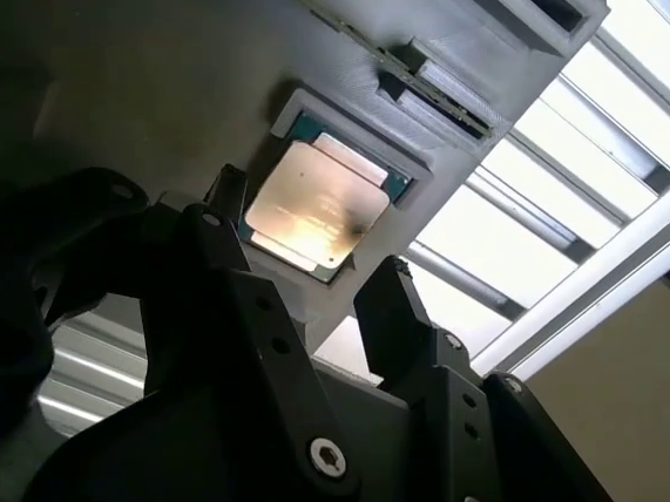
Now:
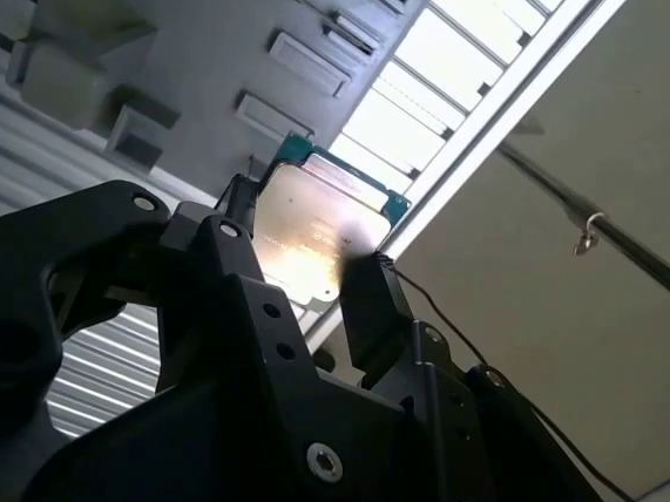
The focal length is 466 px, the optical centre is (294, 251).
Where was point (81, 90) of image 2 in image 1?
out of view
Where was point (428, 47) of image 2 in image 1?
[576, 110]
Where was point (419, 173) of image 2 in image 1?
[525, 309]
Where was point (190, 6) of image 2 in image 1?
[111, 34]
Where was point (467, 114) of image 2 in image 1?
[624, 222]
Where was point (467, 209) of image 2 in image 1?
hidden
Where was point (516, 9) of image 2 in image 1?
out of view
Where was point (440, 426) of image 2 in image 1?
on the gripper
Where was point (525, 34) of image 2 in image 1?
out of view
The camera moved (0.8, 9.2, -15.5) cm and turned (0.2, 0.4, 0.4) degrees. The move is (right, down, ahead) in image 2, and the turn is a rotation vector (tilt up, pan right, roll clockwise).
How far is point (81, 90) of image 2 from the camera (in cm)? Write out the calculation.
Same point in image 1: out of view, so can't triangulate
Depth by eye ≈ 19.8 cm
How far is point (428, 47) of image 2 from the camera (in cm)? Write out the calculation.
Same point in image 1: (576, 110)
Lens distortion: small
Without the rotation = (576, 110) rotated by (-0.2, -0.4, -0.4) degrees = (570, 110)
Parallax in x = 570 − 428 = 142 px
Pixels from centre = 570 − 294 = 276 px
Depth = (focal length × move right − pixels from centre × move ahead) / parallax = (466 × 0.8 − 276 × (-15.5)) / 142 = (372.8 − (-4278)) / 142 = 4650.8 / 142 = 32.8 cm
